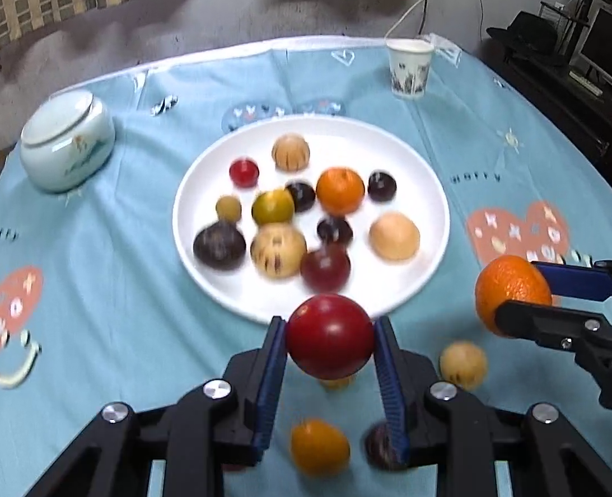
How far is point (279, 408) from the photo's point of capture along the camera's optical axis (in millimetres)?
228

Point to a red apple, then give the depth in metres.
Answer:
(329, 341), 0.110 metres

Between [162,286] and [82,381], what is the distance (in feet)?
0.366

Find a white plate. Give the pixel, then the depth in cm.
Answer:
[419, 173], 33.3 cm

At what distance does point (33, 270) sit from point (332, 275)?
0.309 metres

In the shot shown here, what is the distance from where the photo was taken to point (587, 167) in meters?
0.394

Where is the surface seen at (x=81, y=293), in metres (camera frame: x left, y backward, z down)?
(0.210, -0.269, 0.043)

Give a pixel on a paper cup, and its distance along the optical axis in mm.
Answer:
(408,68), 431 mm

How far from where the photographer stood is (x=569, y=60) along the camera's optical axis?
1010mm

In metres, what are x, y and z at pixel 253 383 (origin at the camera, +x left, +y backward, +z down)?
(0.013, -0.081, 0.034)

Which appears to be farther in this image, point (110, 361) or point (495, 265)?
point (110, 361)

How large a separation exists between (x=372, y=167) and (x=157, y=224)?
0.234m

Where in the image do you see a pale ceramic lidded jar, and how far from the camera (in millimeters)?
(67,145), 308 millimeters

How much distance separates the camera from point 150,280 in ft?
0.917

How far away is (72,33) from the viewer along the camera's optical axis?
70.6cm

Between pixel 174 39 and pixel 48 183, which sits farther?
pixel 174 39

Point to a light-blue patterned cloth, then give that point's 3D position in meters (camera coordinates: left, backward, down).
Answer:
(116, 274), at (0.176, -0.284, 0.025)

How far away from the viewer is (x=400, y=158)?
35.0 cm

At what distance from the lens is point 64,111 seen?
312 mm

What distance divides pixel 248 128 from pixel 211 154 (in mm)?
54

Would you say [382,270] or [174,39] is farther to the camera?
[174,39]

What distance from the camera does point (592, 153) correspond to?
754 millimetres
